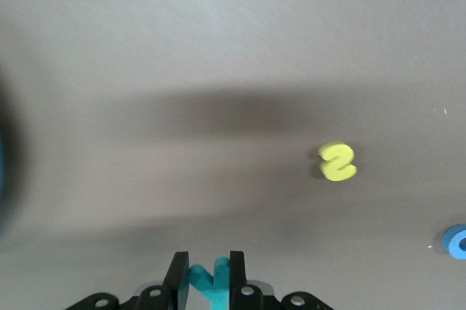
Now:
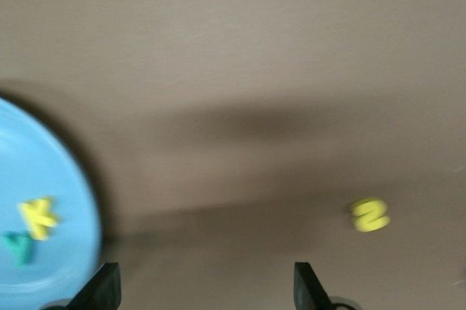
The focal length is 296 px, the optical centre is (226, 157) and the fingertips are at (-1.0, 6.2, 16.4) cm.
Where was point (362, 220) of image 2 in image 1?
[331, 166]
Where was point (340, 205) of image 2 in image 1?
[307, 147]
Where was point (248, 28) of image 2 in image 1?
out of view
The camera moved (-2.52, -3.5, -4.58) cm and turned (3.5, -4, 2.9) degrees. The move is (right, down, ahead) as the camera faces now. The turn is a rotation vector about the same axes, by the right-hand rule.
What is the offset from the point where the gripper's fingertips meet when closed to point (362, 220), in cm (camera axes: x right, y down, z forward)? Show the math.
Same point in image 1: (331, 166)
Lens distortion: small
Without the rotation = (331, 166) rotated by (-3.5, 4, -2.9) degrees = (356, 179)
Parallax in y = 179 - 220 = -41 px
Pixels from centre = 179 - 157 = 22 px
Depth = (focal length * move down - pixels from centre * move ahead) / parallax = (296 * (-3.5) - 22 * (-4.58)) / (-41) = (-1036 - (-100.76)) / (-41) = -935.24 / (-41) = 22.8 cm
Right of the camera = (x - centre x) * depth / focal length = (362 - 226) * 22.8 / 296 = 10.5 cm
Down from the camera = (y - centre y) * depth / focal length = (220 - 157) * 22.8 / 296 = 4.9 cm
From the fingertips = (right, down, depth) - fingertips = (10.5, 4.9, 22.8) - (-1.0, 6.2, 16.4) = (11.5, -1.3, 6.4) cm
Between the fingers? no
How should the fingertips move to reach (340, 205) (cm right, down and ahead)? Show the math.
Same point in image 1: (307, 147)
Lens distortion: small
Without the rotation = (307, 147) rotated by (-3.5, 4, -2.9) degrees = (329, 160)
Parallax in y = 160 - 205 = -45 px
Pixels from centre = 160 - 157 = 3 px
Depth = (focal length * move down - pixels from centre * move ahead) / parallax = (296 * (-3.5) - 3 * (-4.58)) / (-45) = (-1036 - (-13.74)) / (-45) = -1022.26 / (-45) = 22.7 cm
Right of the camera = (x - centre x) * depth / focal length = (340 - 226) * 22.7 / 296 = 8.7 cm
Down from the camera = (y - centre y) * depth / focal length = (205 - 157) * 22.7 / 296 = 3.7 cm
From the fingertips = (right, down, depth) - fingertips = (8.7, 3.7, 22.7) - (-1.0, 6.2, 16.4) = (9.7, -2.5, 6.3) cm
Between the fingers? no
